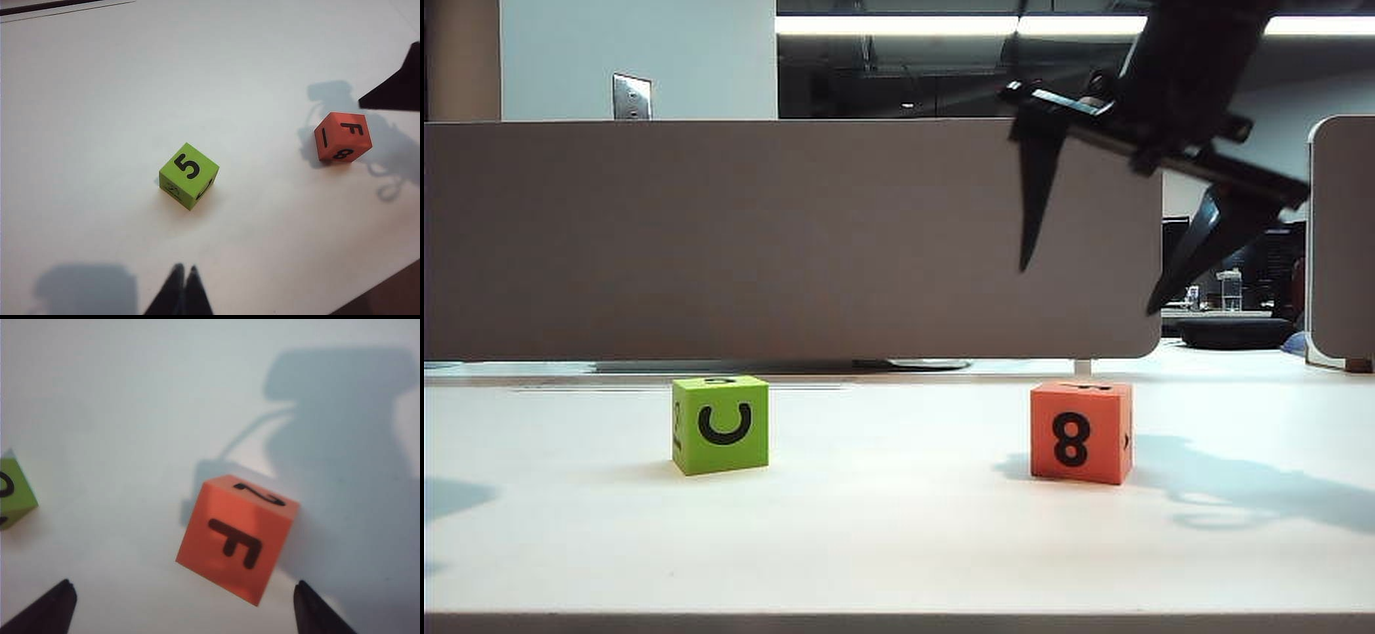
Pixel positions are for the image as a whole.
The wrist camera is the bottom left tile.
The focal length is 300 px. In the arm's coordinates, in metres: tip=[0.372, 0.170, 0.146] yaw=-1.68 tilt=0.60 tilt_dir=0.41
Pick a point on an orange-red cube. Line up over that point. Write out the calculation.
Orange-red cube: pixel (236, 539)
Spot straight below the gripper: (236, 543)
Gap right in the image ≈ 0.000 m
Gap up in the image ≈ 0.002 m
Image right, in the arm's axes = (cos(yaw), sin(yaw)) = (cos(-1.68), sin(-1.68)) = (-0.109, -0.994)
Image up, in the arm's axes = (-sin(yaw), cos(yaw)) = (0.994, -0.109)
Move = gap right × image right + gap up × image up = 0.000 × (-0.109, -0.994) + 0.002 × (0.994, -0.109) = (0.002, 0.000) m
Target = tip + move = (0.372, 0.170) + (0.002, 0.000) = (0.374, 0.170) m
Length of the move = √(0.002² + 0.000²) = 0.002 m
Already lined up (within 0.02 m)? 0.002 < 0.02, so yes
